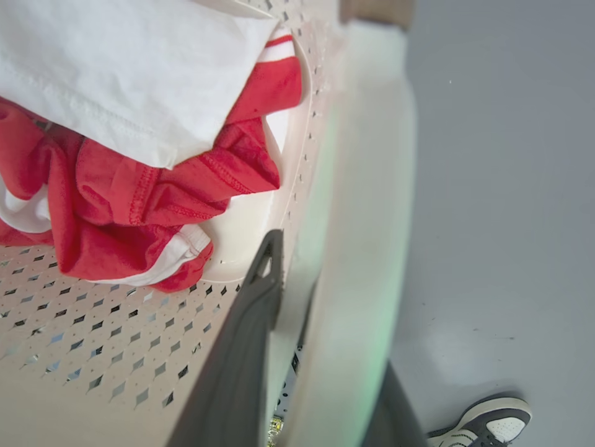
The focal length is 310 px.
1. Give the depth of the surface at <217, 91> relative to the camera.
16.1 cm
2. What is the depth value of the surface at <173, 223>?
18.1 cm
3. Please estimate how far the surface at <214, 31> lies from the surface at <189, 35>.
1.3 cm
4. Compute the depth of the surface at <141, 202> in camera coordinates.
16.4 cm
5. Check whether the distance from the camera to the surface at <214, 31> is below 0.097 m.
No
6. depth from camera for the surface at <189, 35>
14.8 cm
